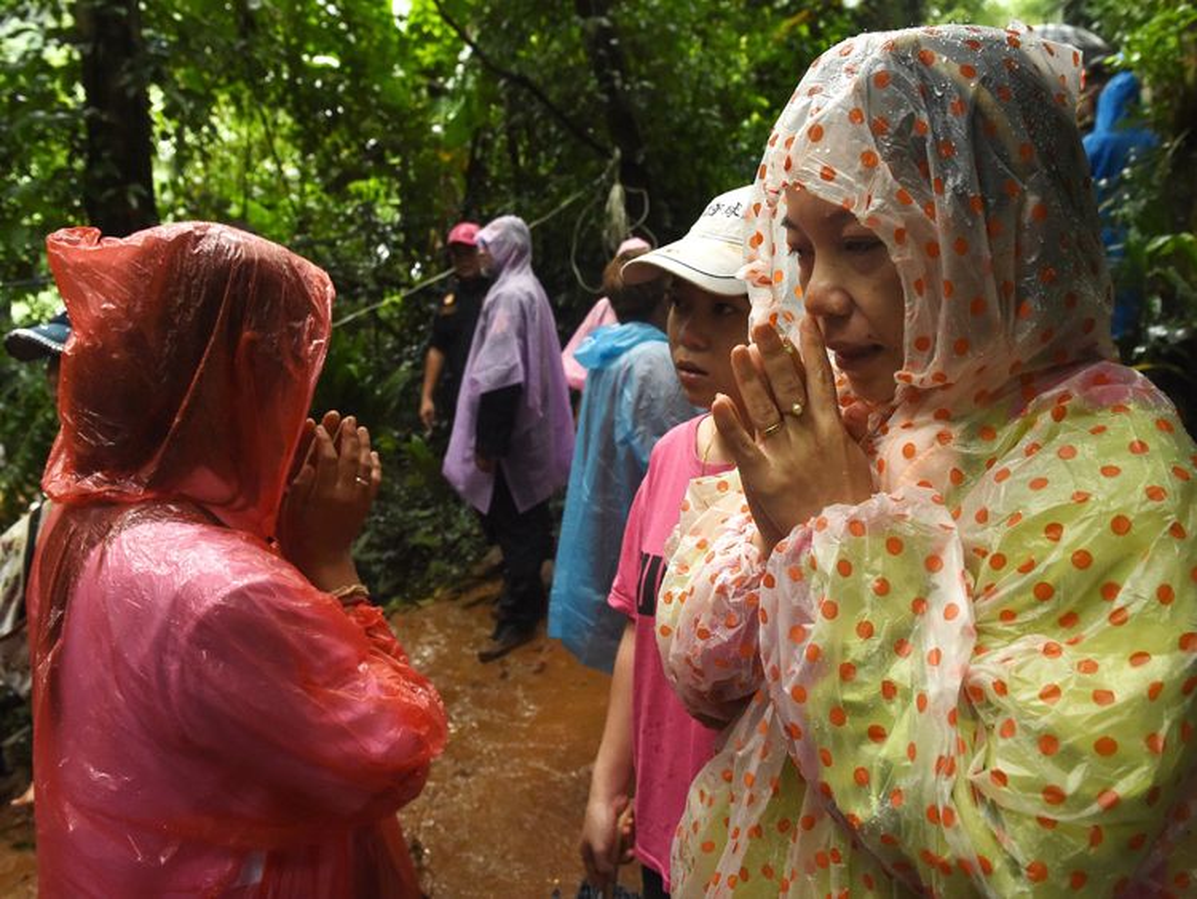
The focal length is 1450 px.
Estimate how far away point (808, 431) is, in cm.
179.6
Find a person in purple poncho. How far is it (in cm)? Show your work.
Location: (514, 427)
Endpoints: (511, 216), (514, 647)
Size in the image = sqrt((514 - 511)^2 + (647 - 216)^2) = 431 px
Physical size: about 141.9 cm
Depth = focal length * physical size / size in the image = 1450 * 141.9 / 431 = 477.4 cm
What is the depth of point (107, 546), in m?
2.112
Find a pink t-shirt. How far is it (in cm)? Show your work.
Location: (651, 690)
Endpoints: (661, 438), (667, 888)
Size in the image = sqrt((667 - 661)^2 + (888 - 438)^2) = 450 px
Physical size: about 74.2 cm
Depth = focal length * physical size / size in the image = 1450 * 74.2 / 450 = 239.1 cm
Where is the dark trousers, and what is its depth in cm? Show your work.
Location: (521, 554)
Endpoints: (501, 471), (527, 626)
Size in the image = sqrt((527 - 501)^2 + (626 - 471)^2) = 157 px
Physical size: about 53.7 cm
Depth = focal length * physical size / size in the image = 1450 * 53.7 / 157 = 496.0 cm
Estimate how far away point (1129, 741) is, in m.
1.615
